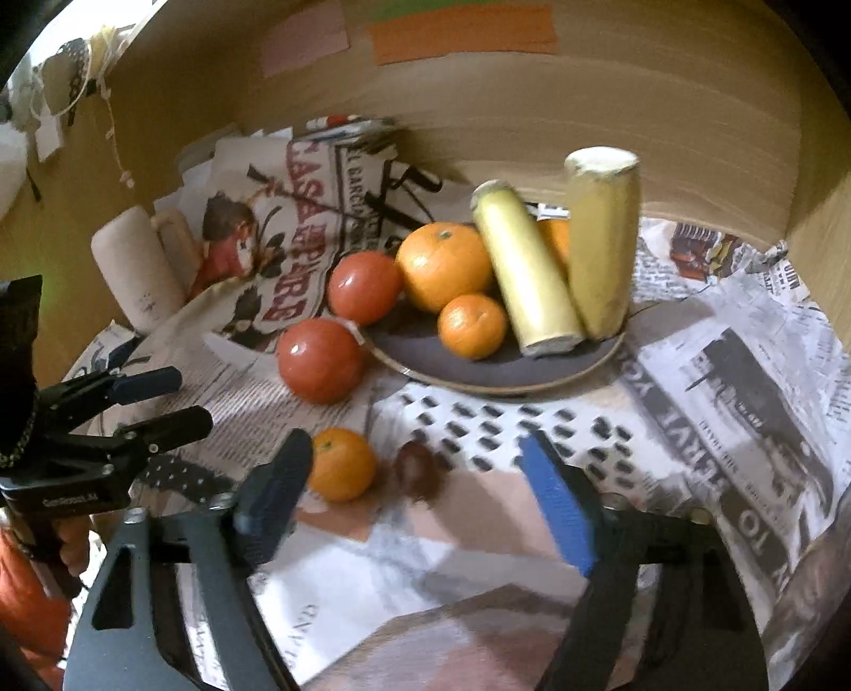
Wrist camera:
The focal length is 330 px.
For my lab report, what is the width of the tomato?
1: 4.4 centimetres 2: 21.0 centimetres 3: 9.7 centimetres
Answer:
1
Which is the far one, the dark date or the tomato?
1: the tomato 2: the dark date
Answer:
1
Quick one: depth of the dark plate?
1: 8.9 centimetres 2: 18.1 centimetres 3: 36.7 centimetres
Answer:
2
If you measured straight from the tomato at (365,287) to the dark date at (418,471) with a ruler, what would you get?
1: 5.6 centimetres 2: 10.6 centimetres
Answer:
2
